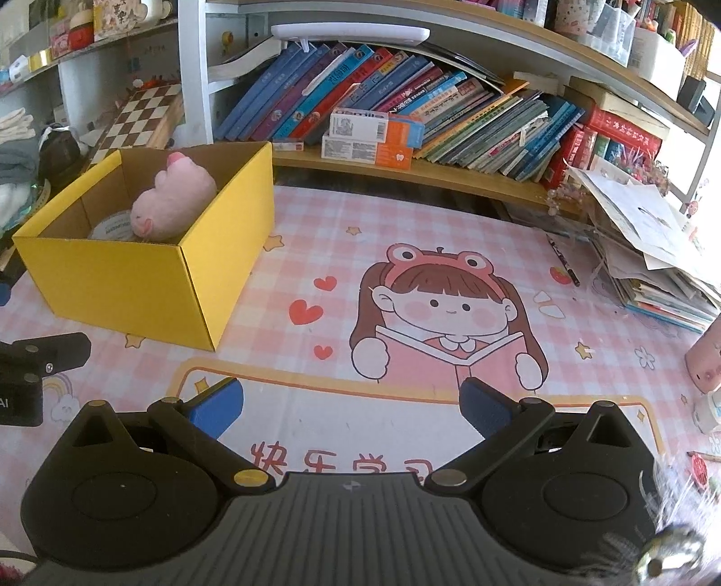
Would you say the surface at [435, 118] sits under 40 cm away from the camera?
No.

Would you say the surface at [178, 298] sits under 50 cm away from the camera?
Yes.

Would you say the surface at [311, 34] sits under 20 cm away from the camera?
No.

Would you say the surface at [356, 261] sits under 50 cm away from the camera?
Yes.

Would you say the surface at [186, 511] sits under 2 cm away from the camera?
No.

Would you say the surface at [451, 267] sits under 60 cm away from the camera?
Yes.

